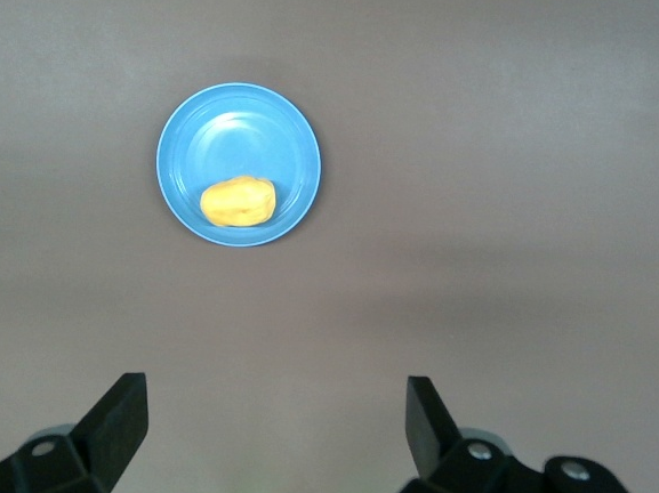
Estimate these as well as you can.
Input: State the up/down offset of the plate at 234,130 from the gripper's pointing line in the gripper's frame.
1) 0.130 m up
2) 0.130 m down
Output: 1)
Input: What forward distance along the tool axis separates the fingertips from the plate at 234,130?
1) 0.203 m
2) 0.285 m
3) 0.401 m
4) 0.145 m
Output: 3)
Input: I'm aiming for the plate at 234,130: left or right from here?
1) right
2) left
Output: 2)
